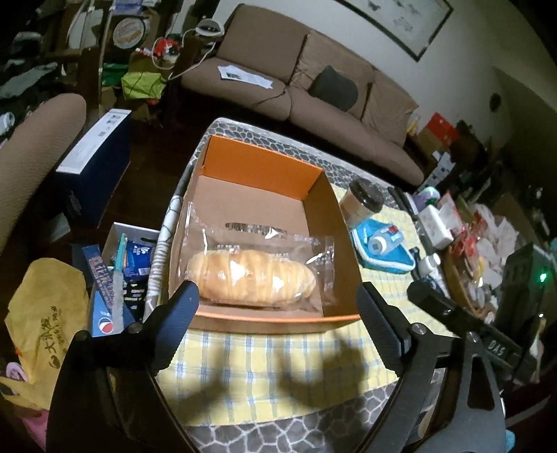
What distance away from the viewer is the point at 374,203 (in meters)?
0.364

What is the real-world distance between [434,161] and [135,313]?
2.089m

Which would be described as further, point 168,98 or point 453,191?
point 453,191

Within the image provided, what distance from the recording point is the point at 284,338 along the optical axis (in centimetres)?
27.8

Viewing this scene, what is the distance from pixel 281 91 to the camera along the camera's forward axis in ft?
3.398

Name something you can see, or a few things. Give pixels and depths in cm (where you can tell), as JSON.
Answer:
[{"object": "orange cardboard box", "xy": [261, 166], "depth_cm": 40.3}, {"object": "yellow bag", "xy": [45, 321]}, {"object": "small plastic bottle", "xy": [385, 242], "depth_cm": 43.5}, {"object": "lidded paper cup", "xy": [360, 206], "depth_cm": 37.1}, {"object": "clear wrapper", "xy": [252, 277]}]

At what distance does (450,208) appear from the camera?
658 millimetres

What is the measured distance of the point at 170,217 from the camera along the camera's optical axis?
1.027ft

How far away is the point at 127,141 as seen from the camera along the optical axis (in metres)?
0.705

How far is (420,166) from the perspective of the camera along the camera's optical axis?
1.505 m

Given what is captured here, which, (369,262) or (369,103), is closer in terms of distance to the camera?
(369,262)

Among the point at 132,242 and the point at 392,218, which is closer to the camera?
the point at 132,242

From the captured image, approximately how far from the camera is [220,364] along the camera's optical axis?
0.721ft

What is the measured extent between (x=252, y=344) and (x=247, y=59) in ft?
5.304

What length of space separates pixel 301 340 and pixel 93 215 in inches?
29.46

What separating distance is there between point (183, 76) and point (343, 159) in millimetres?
1041

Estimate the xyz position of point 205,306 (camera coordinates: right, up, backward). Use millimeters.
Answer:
(-95, -108, -258)

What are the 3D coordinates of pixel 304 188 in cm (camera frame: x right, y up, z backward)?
(5.9, 7.8, -45.2)
